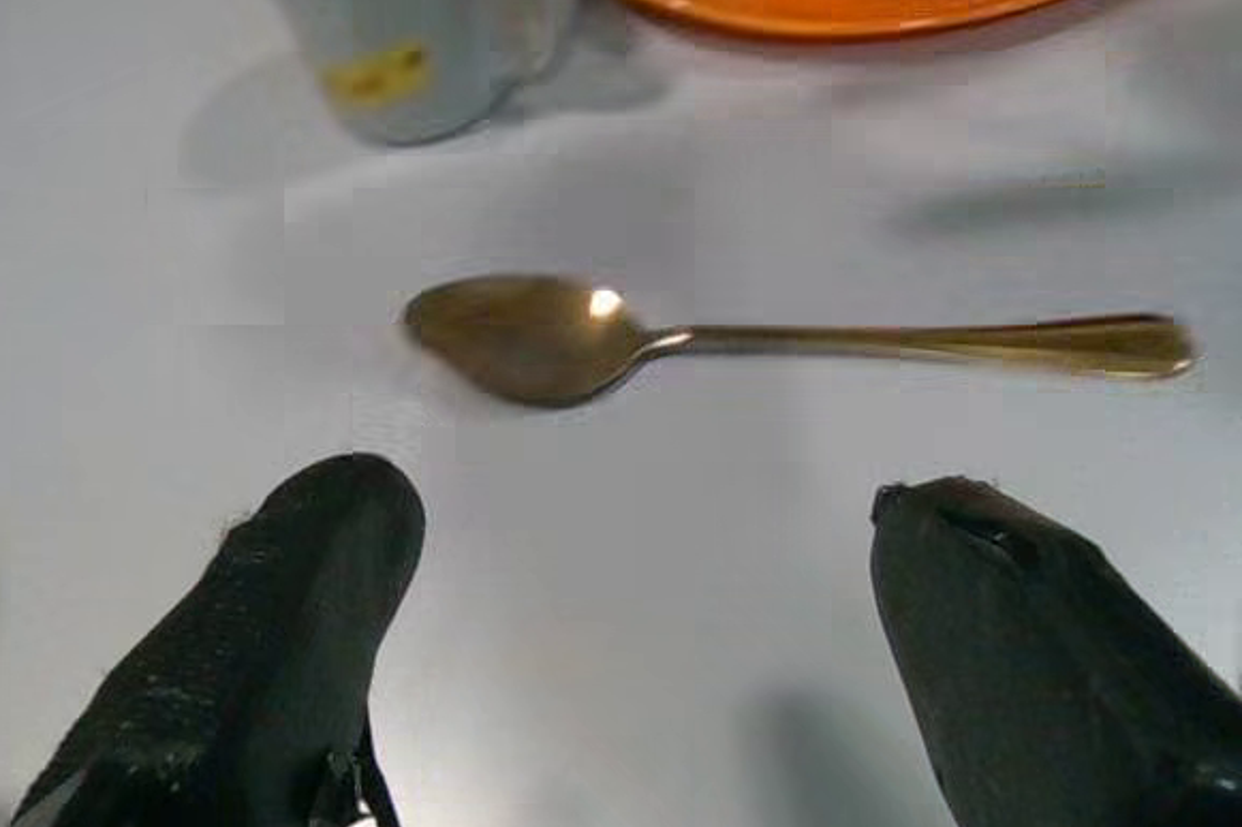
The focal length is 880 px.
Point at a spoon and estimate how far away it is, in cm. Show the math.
Location: (537, 340)
Edge pixels: (417, 340), (1189, 340)
Apparent size = 1189 - 417 = 772 px
True size: about 19.2 cm
Depth = focal length * true size / apparent size = 880 * 19.2 / 772 = 21.9 cm
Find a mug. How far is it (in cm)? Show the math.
Location: (417, 20)
Edge pixels: (293, 28), (565, 28)
Apparent size = 565 - 293 = 272 px
True size: about 8.4 cm
Depth = focal length * true size / apparent size = 880 * 8.4 / 272 = 27.2 cm
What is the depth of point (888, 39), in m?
0.275
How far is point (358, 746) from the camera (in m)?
0.085
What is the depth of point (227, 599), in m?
0.070
